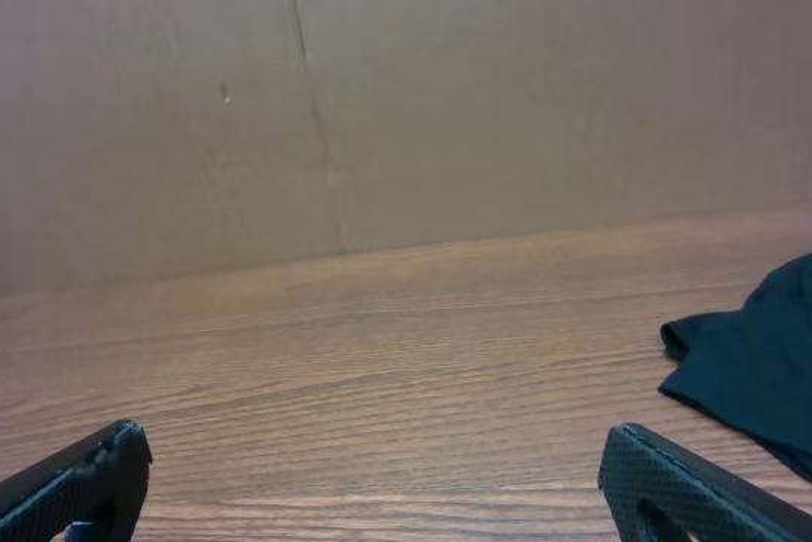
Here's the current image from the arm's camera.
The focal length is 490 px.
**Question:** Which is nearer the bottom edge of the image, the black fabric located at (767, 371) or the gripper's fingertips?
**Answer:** the gripper's fingertips

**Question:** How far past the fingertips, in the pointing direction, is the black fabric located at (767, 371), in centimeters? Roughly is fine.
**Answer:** 21 cm

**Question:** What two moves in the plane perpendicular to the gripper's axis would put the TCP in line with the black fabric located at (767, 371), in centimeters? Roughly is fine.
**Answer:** 27 cm right; 13 cm down

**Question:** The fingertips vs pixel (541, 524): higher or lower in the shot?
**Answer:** higher

